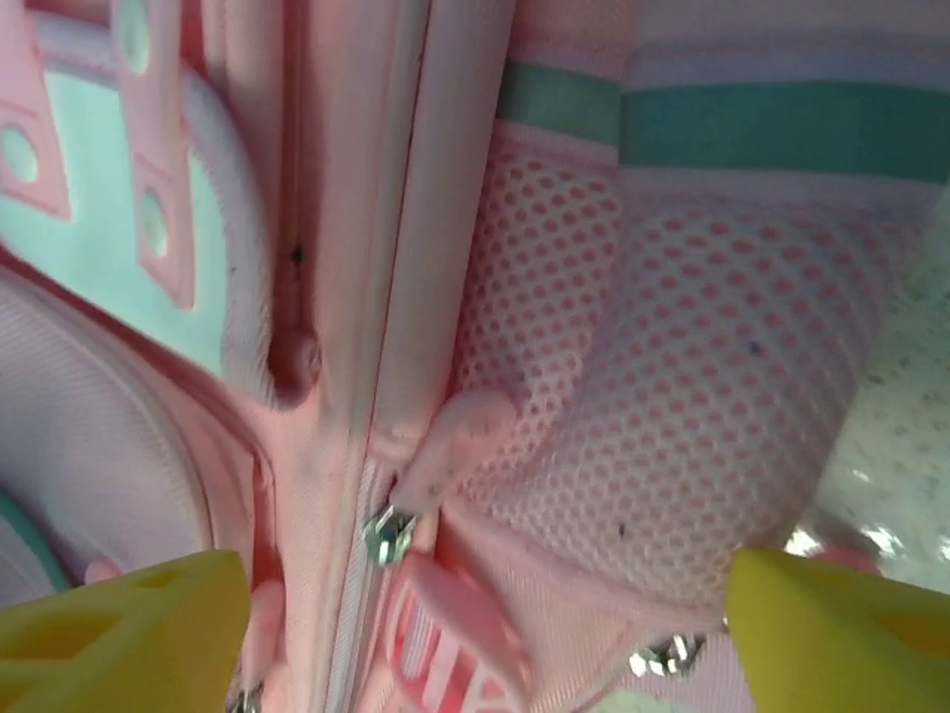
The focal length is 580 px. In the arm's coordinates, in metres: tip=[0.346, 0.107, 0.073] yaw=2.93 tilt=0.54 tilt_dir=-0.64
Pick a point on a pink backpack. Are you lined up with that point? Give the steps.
Pink backpack: at (466, 312)
Going straight down, the gripper lands at: (523, 537)
Offset right in the image ≈ -0.013 m
Offset up in the image ≈ 0.040 m
Image right, in the arm's axes = (cos(yaw), sin(yaw)) = (cos(2.93), sin(2.93)) = (-0.978, 0.210)
Image up, in the arm's axes = (-sin(yaw), cos(yaw)) = (-0.210, -0.978)
Move = offset right · image right + offset up · image up = -0.013 · (-0.978, 0.210) + 0.040 · (-0.210, -0.978) = (0.004, -0.042) m
New position = tip + move = (0.346, 0.107) + (0.004, -0.042) = (0.350, 0.065) m
Length of the move = √(0.004² + (-0.042)²) = 0.042 m
Lined up (within 0.02 m)? 0.042 ≥ 0.02, so no
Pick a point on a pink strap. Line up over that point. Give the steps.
Pink strap: at (31, 159)
Going straight down, the gripper lands at: (523, 537)
Offset right in the image ≈ -0.123 m
Offset up in the image ≈ 0.072 m
Image right, in the arm's axes = (cos(yaw), sin(yaw)) = (cos(2.93), sin(2.93)) = (-0.978, 0.210)
Image up, in the arm's axes = (-sin(yaw), cos(yaw)) = (-0.210, -0.978)
Move = offset right · image right + offset up · image up = -0.123 · (-0.978, 0.210) + 0.072 · (-0.210, -0.978) = (0.105, -0.096) m
New position = tip + move = (0.346, 0.107) + (0.105, -0.096) = (0.451, 0.011) m
Length of the move = √(0.105² + (-0.096)²) = 0.142 m
Lined up already (within 0.02 m)? 0.142 ≥ 0.02, so no
